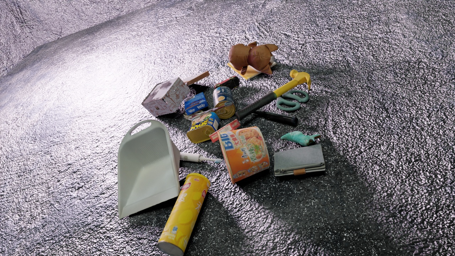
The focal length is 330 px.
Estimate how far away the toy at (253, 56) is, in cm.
131.6
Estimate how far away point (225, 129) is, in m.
1.006
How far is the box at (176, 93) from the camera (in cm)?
134.7
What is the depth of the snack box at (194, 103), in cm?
125.7
